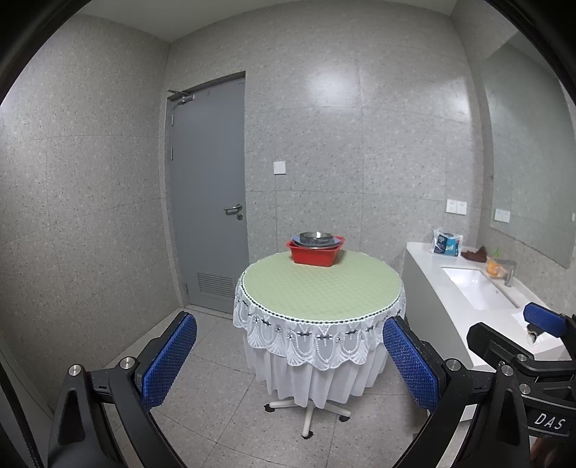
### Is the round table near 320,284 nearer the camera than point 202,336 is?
Yes

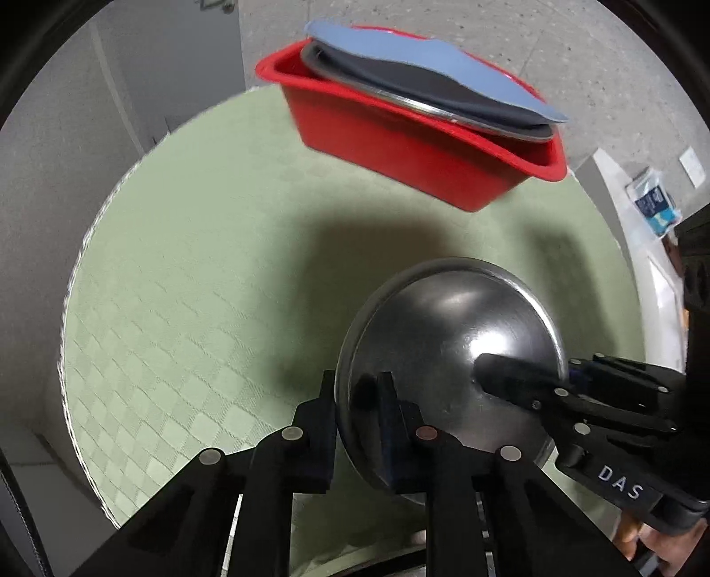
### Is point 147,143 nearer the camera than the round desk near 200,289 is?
No

